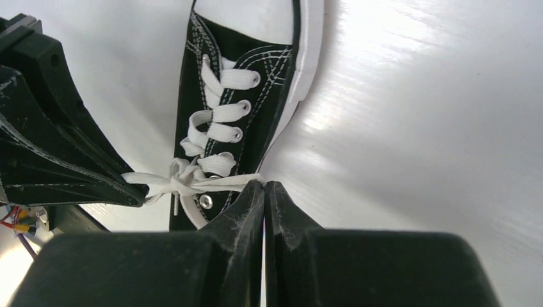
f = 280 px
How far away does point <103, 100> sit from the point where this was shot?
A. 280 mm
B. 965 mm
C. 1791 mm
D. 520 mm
A
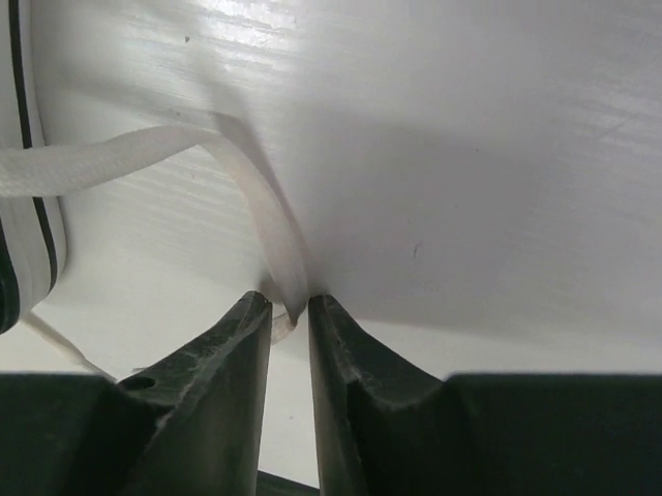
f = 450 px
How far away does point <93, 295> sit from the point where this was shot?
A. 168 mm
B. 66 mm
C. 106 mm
A
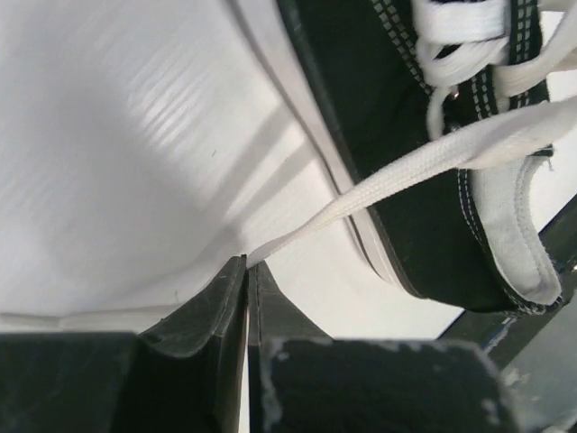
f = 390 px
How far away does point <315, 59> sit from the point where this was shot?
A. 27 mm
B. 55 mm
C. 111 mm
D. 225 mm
C
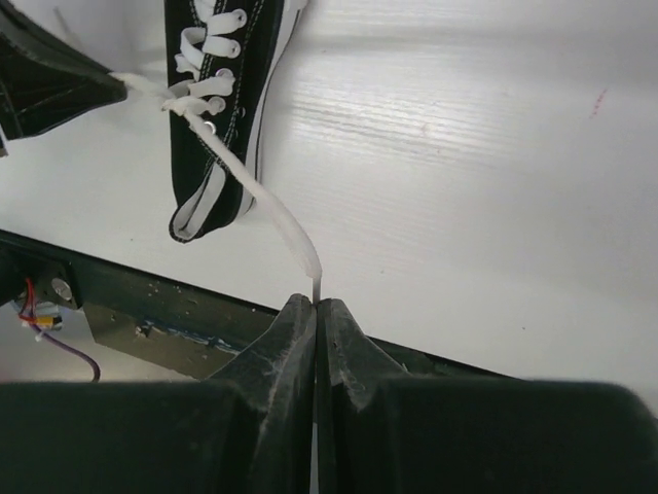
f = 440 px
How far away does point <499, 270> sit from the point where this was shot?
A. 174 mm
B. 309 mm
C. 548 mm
B
